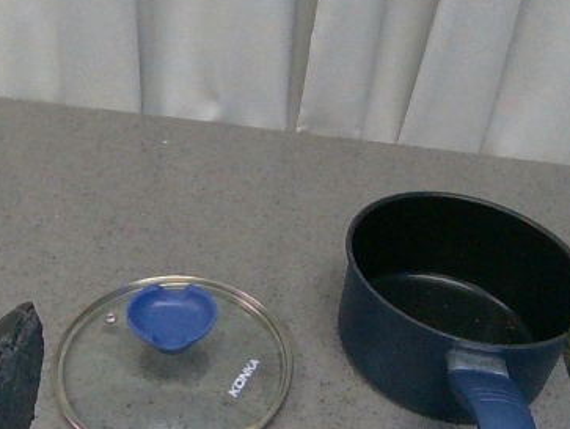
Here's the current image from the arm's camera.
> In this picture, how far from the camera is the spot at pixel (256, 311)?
The spot at pixel (256, 311) sits about 49.2 cm away.
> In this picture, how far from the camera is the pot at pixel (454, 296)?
The pot at pixel (454, 296) sits about 53.3 cm away.
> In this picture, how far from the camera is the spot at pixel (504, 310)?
The spot at pixel (504, 310) sits about 52.0 cm away.
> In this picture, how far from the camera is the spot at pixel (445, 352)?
The spot at pixel (445, 352) sits about 38.8 cm away.
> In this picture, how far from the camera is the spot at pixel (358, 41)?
The spot at pixel (358, 41) sits about 69.6 cm away.
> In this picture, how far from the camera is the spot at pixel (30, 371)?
The spot at pixel (30, 371) sits about 9.1 cm away.
